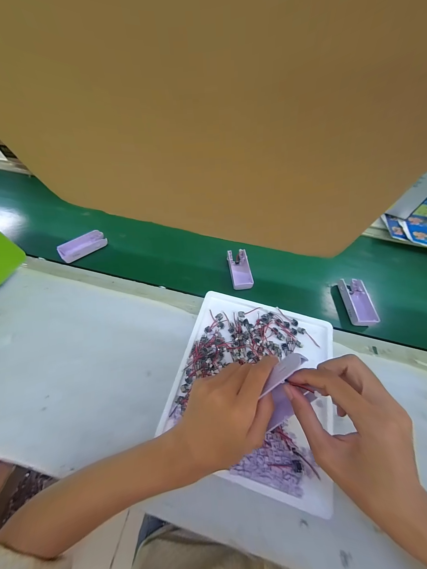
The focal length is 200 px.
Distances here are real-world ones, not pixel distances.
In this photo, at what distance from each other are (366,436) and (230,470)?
205 millimetres

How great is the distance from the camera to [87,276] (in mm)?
465

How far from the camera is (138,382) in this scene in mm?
358

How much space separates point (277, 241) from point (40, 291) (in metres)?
0.614

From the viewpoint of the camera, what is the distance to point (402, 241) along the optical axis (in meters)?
0.526

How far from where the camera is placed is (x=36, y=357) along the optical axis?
0.350 metres

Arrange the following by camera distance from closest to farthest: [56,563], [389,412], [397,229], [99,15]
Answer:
[389,412] → [56,563] → [99,15] → [397,229]

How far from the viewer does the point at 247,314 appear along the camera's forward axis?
15.60 inches

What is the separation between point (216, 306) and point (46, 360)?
12.55 inches

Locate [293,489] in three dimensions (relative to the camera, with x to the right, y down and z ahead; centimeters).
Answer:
(10.7, 27.3, 26.5)

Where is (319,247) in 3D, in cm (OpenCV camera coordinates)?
(28.7, -10.0, 53.9)

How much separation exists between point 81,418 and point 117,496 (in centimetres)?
16.7

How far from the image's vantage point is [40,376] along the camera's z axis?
0.340 metres

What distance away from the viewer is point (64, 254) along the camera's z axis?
0.502 metres

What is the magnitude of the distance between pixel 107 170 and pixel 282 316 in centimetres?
54.6

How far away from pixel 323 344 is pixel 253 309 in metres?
0.141

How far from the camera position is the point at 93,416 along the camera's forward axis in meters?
0.326

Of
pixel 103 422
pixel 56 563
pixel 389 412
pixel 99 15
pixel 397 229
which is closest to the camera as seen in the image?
pixel 389 412

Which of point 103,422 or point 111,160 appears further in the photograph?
point 111,160

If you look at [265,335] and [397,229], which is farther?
[397,229]

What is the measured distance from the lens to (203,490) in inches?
10.92

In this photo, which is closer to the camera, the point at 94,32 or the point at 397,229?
the point at 94,32

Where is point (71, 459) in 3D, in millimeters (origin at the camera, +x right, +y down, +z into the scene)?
(-210, 257, 293)
